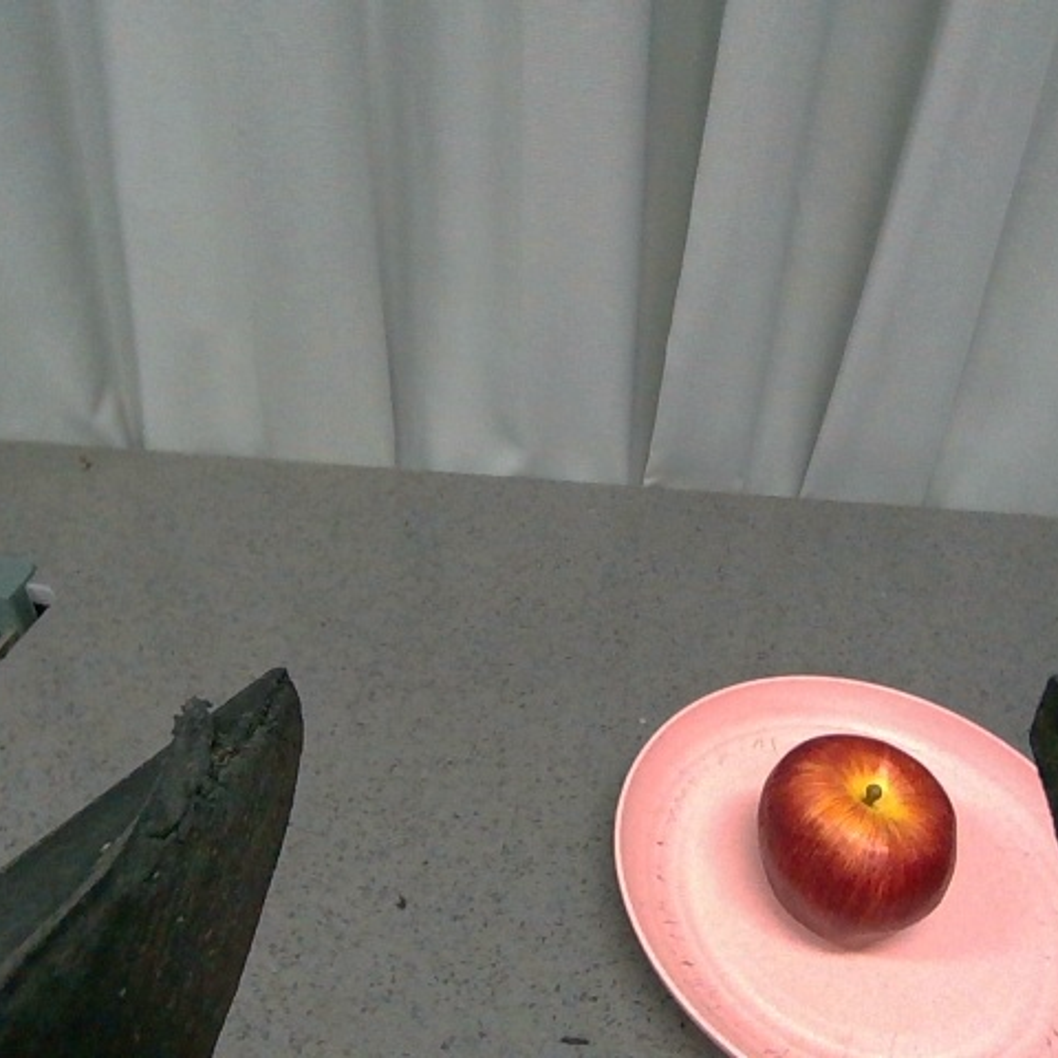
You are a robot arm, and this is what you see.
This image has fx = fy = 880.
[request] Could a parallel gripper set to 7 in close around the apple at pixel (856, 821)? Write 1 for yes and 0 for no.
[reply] 1
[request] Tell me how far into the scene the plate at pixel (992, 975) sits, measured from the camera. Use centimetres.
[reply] 36.9 cm, roughly.
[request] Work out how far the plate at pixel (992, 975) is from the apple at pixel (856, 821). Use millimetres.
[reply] It comes to 100 mm.
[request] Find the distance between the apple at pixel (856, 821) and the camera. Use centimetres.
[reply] It's about 34.9 cm away.
